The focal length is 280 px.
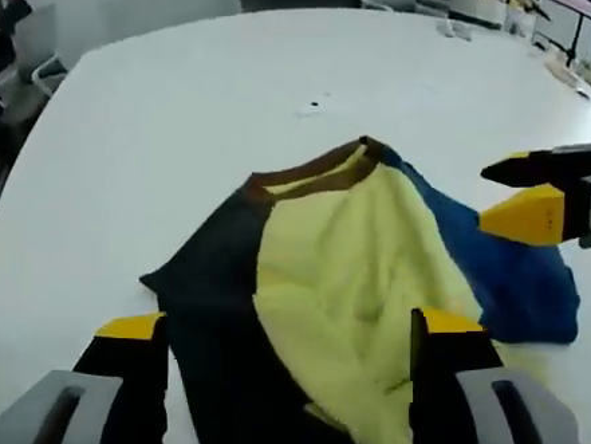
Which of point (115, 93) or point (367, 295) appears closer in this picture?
point (367, 295)

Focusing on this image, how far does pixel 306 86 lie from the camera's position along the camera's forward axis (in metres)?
0.38

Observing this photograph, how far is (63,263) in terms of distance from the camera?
20.0 cm

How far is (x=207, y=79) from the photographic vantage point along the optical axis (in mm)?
396

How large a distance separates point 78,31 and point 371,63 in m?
2.31

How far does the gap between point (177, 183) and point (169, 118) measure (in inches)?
4.99

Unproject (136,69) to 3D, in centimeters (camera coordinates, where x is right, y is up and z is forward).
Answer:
(-31.7, 29.6, 43.8)

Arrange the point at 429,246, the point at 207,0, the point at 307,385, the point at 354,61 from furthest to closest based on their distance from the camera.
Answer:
the point at 207,0 → the point at 354,61 → the point at 429,246 → the point at 307,385

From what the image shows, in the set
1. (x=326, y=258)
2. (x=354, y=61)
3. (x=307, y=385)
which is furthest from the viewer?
(x=354, y=61)

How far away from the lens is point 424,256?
0.18m

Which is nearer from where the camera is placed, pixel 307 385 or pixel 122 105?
pixel 307 385

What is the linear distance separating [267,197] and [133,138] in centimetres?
20.5

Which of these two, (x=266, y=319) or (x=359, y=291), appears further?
(x=359, y=291)

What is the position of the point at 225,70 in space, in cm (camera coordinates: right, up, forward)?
(-11.6, 25.2, 41.6)

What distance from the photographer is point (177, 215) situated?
0.793 ft

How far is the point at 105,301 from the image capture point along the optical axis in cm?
18.8

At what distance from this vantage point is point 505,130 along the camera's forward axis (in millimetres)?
355

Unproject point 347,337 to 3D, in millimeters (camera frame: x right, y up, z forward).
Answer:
(33, -72, 165)

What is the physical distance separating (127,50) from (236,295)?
2.252 ft

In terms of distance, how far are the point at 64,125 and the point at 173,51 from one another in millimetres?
289

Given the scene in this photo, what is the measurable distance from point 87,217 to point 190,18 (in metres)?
0.83

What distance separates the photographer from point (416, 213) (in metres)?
0.21

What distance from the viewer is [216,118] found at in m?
0.33
